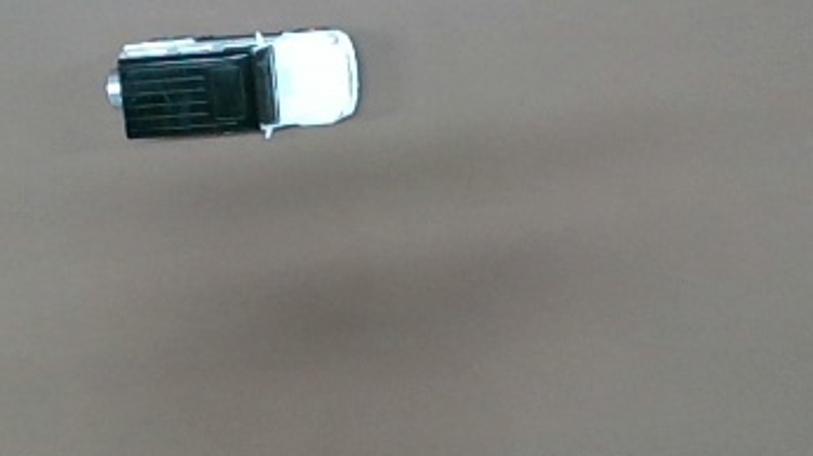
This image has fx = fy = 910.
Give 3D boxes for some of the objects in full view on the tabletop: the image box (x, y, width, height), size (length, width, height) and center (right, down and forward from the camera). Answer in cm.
1. white toy car: [106, 28, 254, 111], [12.6, 5.1, 4.8], [-8.9, -7.8, 48.0] cm

